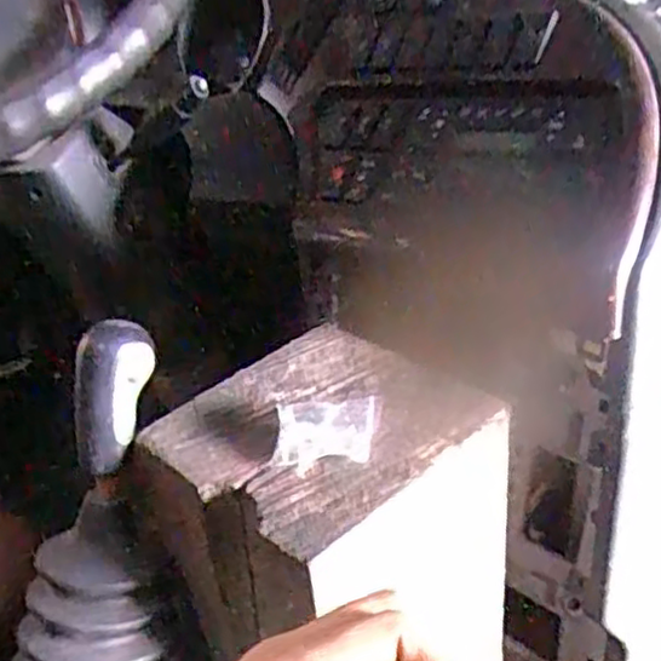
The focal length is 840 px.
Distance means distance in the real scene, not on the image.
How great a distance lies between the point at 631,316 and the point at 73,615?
45.5 cm

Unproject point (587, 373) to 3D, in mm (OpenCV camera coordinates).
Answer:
(199, 34, 647)

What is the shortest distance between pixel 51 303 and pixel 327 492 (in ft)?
2.69

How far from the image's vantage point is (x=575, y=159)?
665 millimetres

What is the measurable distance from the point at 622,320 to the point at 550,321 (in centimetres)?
6.6

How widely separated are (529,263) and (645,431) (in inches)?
6.55

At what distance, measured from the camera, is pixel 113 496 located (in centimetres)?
60.9

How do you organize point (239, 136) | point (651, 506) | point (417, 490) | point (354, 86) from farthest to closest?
point (239, 136) → point (354, 86) → point (651, 506) → point (417, 490)

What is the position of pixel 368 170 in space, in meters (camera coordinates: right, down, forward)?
(0.036, -0.150, 0.822)

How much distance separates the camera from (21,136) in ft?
2.58

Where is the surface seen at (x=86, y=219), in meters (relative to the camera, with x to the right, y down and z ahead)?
(-0.309, -0.137, 1.096)

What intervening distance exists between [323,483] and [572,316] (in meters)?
0.23

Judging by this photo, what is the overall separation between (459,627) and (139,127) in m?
0.65

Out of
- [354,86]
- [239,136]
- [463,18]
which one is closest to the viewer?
[463,18]

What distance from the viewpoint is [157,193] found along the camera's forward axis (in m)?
1.05

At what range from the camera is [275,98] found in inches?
37.99

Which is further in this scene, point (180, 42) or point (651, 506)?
point (180, 42)

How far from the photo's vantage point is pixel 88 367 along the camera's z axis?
602 millimetres

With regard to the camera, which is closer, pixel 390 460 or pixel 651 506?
pixel 390 460

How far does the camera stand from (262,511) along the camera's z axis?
0.52 meters

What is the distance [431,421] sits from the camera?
0.58 meters

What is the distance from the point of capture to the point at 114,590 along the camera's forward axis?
590mm

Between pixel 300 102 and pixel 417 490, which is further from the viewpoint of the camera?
pixel 300 102
